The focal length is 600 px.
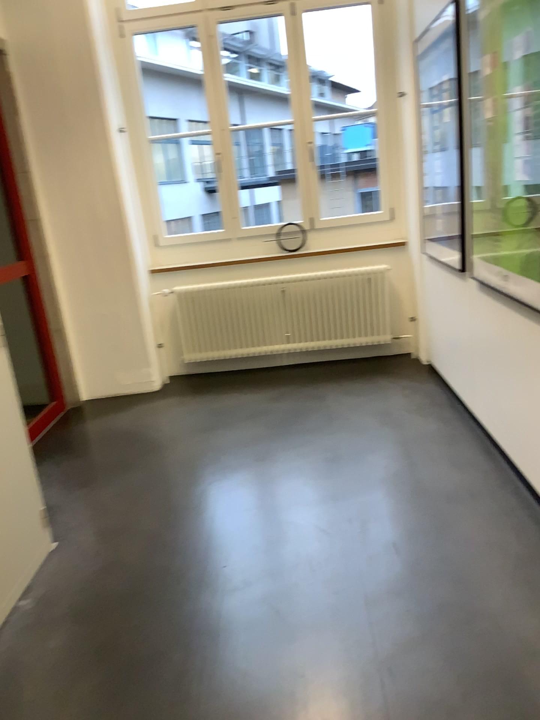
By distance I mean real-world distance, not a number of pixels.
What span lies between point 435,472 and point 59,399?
2650 mm

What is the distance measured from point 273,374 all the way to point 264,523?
2113 mm

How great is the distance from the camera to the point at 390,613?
6.47 ft

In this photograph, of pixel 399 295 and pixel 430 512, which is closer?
pixel 430 512

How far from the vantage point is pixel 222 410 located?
3998 mm

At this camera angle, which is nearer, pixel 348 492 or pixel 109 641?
pixel 109 641

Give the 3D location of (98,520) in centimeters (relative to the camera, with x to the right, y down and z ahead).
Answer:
(-78, 77, 274)

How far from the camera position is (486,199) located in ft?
8.34

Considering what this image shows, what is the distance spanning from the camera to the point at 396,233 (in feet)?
14.8

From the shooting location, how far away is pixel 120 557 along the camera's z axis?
2455 mm

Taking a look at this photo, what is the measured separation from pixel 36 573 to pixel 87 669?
62cm

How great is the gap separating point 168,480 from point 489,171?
209 cm

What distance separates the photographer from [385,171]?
446cm

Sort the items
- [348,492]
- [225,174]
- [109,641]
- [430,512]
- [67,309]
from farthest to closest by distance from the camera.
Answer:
[225,174] → [67,309] → [348,492] → [430,512] → [109,641]

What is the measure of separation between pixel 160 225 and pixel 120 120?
798mm

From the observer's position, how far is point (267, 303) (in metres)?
4.55

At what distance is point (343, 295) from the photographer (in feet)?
14.9

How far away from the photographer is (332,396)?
402 cm

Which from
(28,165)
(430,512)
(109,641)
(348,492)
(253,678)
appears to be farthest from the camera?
(28,165)

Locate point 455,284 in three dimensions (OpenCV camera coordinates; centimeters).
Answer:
(102, -37, 326)

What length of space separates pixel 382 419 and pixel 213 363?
1.62 meters

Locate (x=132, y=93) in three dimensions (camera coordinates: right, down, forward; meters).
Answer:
(-1.01, -1.91, 4.41)
